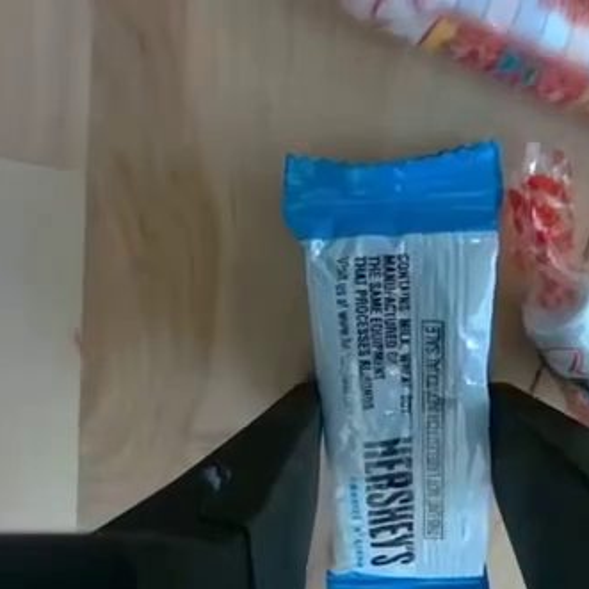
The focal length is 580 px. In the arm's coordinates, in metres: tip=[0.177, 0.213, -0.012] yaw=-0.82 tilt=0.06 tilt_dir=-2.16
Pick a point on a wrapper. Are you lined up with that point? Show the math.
Wrapper: pixel (394, 221)
Where the gripper would land: (415, 413)
Gap right in the image ≈ -0.006 m
Gap up in the image ≈ 0.042 m
Image right, in the arm's axes = (cos(yaw), sin(yaw)) = (cos(-0.82), sin(-0.82)) = (0.682, -0.731)
Image up, in the arm's axes = (-sin(yaw), cos(yaw)) = (0.731, 0.682)
Move = gap right × image right + gap up × image up = -0.006 × (0.682, -0.731) + 0.042 × (0.731, 0.682) = (0.027, 0.033) m
New position = tip + move = (0.177, 0.213) + (0.027, 0.033) = (0.204, 0.246) m
Length of the move = √(0.027² + 0.033²) = 0.043 m
Lined up (within 0.02 m)? 0.043 ≥ 0.02, so no
